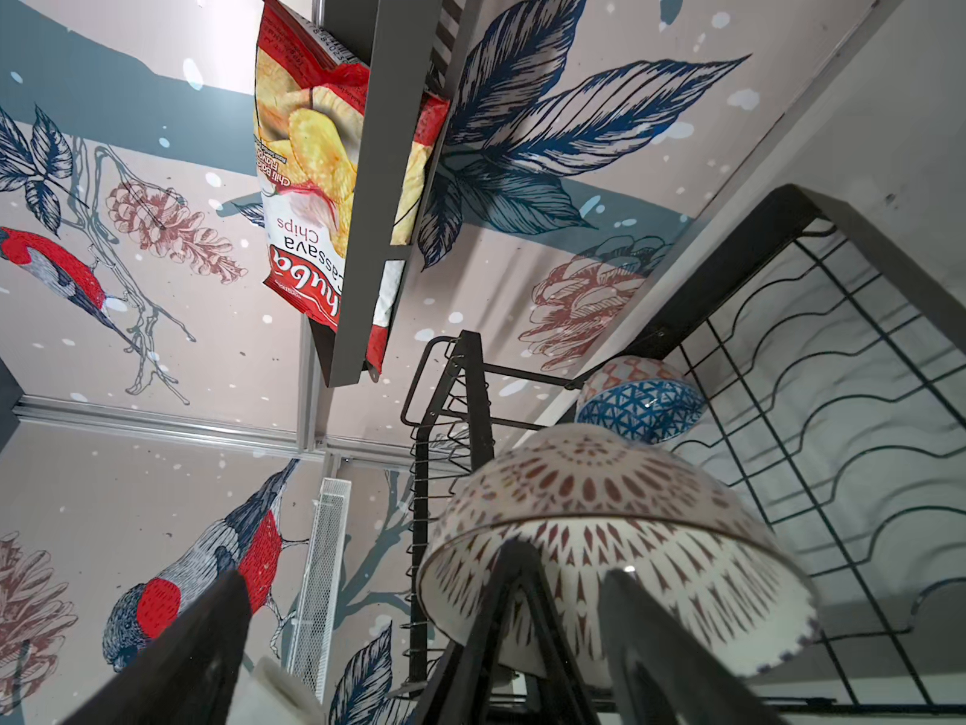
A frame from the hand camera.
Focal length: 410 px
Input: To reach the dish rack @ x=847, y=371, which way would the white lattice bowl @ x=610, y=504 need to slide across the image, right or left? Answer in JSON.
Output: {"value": "right"}
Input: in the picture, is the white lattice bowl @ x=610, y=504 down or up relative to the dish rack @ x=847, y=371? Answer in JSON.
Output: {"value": "down"}
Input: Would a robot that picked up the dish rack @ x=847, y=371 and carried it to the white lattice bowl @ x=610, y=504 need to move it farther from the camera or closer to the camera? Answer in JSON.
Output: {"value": "closer"}
